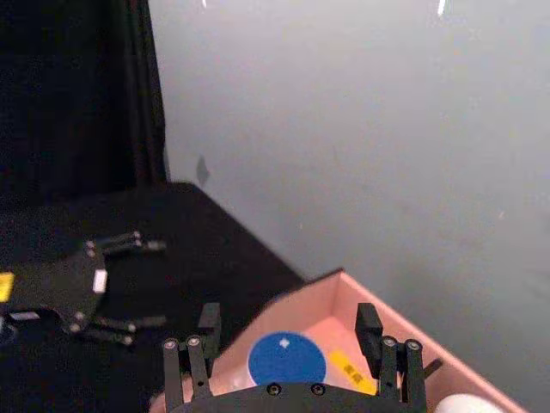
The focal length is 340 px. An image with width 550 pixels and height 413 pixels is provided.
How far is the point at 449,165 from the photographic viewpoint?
30.0cm

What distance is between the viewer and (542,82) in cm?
23.2

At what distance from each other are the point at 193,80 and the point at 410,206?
518 millimetres

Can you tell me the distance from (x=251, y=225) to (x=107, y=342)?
38.2cm

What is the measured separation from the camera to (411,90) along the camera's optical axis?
1.024 ft

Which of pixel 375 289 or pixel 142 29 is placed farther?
pixel 142 29

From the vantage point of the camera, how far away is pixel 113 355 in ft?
1.252

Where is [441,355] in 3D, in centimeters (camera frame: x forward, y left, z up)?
(24.1, -12.1, -10.7)

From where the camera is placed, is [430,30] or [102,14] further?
[102,14]

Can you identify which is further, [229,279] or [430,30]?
[229,279]

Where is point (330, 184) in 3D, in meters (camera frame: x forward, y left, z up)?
(0.432, -0.073, 0.028)

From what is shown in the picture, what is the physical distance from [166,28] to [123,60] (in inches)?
5.11

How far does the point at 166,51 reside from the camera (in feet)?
2.488

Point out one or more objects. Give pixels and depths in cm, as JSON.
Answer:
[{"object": "lid", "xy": [285, 362], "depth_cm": 22.5}]

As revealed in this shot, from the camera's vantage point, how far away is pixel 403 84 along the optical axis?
0.317 meters

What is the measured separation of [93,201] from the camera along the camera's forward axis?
0.700 m

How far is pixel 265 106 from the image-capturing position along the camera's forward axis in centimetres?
50.3

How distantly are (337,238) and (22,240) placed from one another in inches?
20.61
